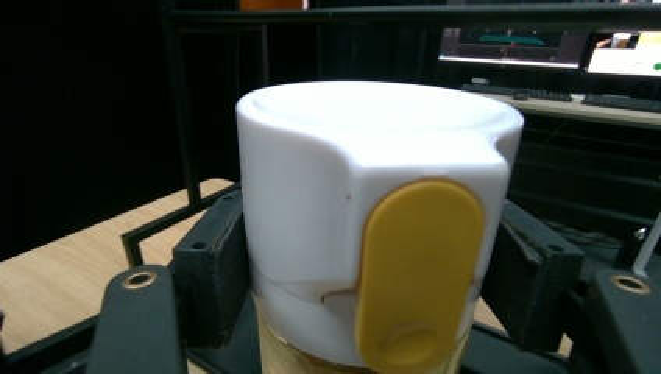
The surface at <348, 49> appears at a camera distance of 1519mm.
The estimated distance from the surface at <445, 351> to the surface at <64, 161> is 1134mm.
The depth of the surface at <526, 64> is 1498mm.
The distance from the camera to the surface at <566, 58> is 1414mm.
